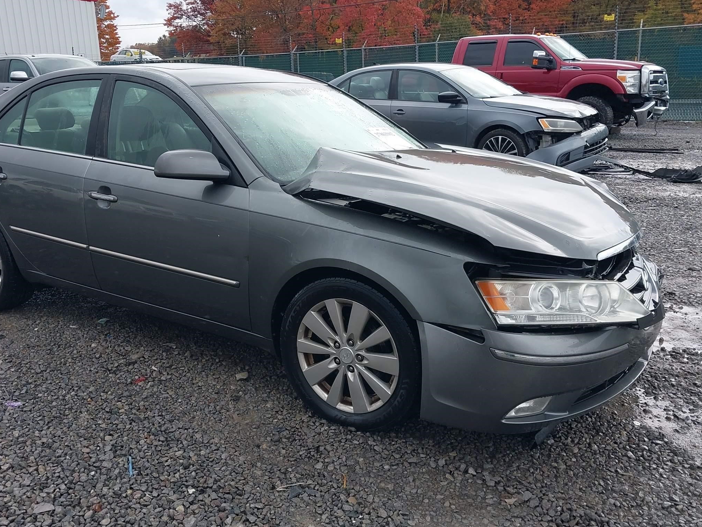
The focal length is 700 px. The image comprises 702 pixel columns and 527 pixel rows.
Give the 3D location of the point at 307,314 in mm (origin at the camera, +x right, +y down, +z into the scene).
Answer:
(-192, 223, 3050)

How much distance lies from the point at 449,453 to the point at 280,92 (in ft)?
7.24

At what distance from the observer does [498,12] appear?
43.2 meters

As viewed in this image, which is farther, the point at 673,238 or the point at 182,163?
the point at 673,238

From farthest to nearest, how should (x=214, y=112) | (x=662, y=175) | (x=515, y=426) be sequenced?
(x=662, y=175) → (x=214, y=112) → (x=515, y=426)

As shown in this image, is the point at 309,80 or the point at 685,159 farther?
the point at 685,159

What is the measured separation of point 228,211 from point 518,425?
1.59m

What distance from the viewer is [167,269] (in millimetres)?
3520

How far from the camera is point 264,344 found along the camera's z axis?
3325 mm

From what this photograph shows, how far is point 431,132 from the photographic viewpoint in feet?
31.1

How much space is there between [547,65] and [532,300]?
38.2 ft

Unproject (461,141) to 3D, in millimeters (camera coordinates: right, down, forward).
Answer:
(1450, -1611, 9277)

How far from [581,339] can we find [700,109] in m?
17.7

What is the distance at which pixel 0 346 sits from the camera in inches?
158

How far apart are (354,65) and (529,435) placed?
21187 millimetres

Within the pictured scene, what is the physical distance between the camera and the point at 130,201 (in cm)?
359

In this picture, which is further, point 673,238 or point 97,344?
point 673,238

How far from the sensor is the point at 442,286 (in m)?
2.69

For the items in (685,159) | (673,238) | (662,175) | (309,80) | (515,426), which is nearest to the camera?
(515,426)

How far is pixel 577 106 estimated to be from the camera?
370 inches

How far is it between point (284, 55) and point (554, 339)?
2433 cm

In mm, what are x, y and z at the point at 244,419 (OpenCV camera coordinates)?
(-492, 720, 3222)

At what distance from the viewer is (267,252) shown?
3.14 meters
